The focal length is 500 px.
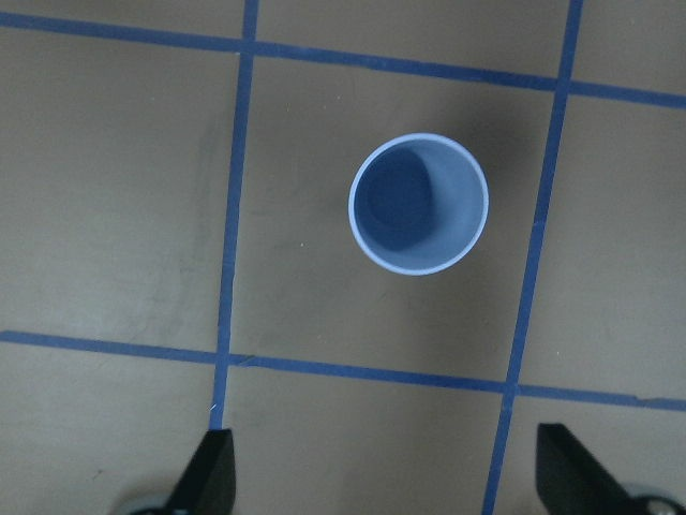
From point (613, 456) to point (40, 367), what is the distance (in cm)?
48.0

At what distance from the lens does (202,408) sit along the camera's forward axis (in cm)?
40.4

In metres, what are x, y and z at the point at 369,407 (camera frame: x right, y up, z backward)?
(0.016, -0.126, -0.407)

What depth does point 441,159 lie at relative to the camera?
33.1 cm

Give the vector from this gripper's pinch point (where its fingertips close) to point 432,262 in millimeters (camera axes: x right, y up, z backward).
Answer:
(39, 55, -136)

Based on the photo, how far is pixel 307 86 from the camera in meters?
0.365

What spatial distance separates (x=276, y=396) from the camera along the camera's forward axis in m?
0.404

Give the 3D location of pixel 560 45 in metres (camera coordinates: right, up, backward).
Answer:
(0.155, 0.154, -0.364)

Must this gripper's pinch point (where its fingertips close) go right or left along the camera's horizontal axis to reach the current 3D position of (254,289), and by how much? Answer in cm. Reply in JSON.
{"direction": "left", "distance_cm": 8.5}

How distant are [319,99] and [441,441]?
29.2cm

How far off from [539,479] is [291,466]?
311 millimetres

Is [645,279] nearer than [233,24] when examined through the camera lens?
No

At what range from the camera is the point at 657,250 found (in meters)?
0.391

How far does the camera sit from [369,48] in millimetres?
362

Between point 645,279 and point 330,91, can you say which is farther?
point 645,279

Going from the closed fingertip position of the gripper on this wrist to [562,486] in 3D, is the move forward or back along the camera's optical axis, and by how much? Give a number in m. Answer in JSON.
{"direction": "back", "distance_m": 0.032}

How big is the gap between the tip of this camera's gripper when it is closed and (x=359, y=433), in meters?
0.267

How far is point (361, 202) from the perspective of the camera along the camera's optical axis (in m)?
0.376

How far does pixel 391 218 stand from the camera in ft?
1.252

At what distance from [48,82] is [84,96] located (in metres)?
0.027

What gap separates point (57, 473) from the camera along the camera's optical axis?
0.411 meters

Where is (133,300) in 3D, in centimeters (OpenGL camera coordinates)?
(-17.0, -3.7, -38.9)

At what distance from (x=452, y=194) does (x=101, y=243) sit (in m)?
0.267

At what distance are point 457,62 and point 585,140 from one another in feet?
0.375
